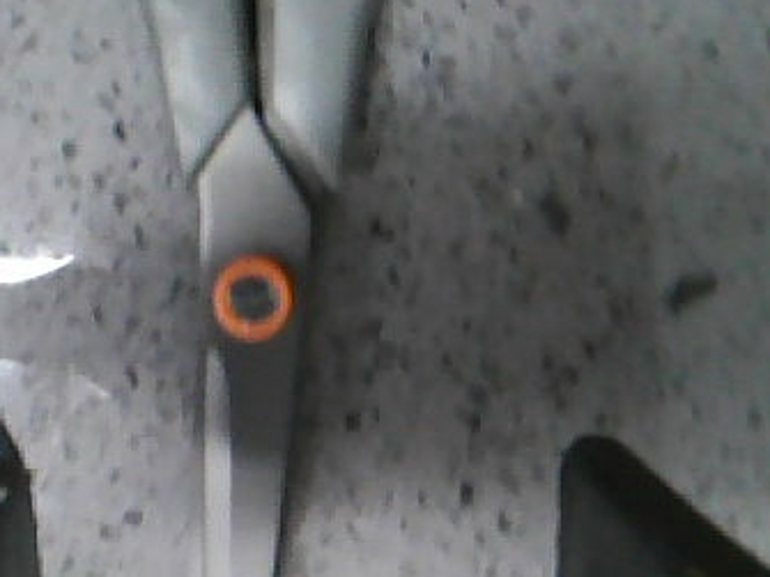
### From the fingertips, how far forward (along the gripper axis) is the scissors located at [265, 8]? Use metres.
0.05 m

### Operator here: in the gripper camera, should I jog up or down to aim at the scissors located at [265, 8]?
up

